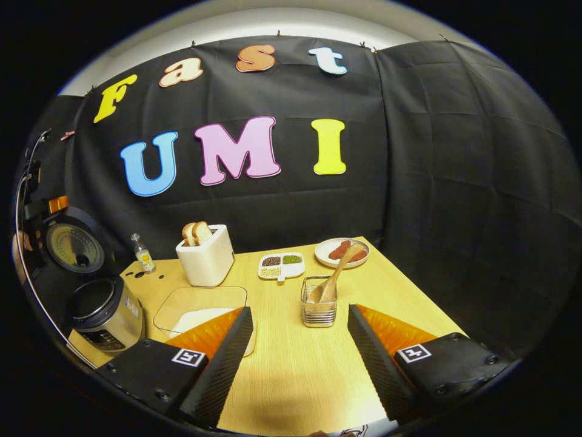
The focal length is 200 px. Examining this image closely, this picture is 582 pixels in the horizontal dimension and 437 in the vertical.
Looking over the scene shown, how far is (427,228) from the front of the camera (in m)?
0.835

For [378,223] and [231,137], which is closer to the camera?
[231,137]

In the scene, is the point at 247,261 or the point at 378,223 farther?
the point at 378,223

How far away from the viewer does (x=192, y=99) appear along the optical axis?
2.028ft

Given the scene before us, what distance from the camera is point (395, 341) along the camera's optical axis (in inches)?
2.89

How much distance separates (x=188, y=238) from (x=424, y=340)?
611 mm

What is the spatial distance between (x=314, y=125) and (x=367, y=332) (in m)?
0.927

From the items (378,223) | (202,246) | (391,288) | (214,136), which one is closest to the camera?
(391,288)

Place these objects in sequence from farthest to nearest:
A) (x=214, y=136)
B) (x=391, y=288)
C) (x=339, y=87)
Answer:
(x=339, y=87)
(x=214, y=136)
(x=391, y=288)

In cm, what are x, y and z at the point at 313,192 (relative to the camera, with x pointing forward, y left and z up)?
(89.9, -10.3, 13.7)

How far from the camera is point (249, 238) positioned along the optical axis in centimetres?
87.3

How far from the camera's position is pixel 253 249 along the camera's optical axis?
89.1cm

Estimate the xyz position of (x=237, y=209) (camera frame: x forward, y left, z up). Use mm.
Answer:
(826, 232, 44)

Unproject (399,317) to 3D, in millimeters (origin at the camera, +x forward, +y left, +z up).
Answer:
(351, -258, -266)

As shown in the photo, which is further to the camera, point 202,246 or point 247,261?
point 247,261

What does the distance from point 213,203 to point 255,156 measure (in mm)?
288

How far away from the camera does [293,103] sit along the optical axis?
2.488ft

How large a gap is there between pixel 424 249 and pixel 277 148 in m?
0.948

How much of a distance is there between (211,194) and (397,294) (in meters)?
0.799

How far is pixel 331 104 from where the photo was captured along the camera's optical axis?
81.1 centimetres

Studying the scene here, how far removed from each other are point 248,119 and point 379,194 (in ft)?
2.688

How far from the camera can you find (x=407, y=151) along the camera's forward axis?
34.22 inches

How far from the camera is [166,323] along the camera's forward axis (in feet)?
1.012
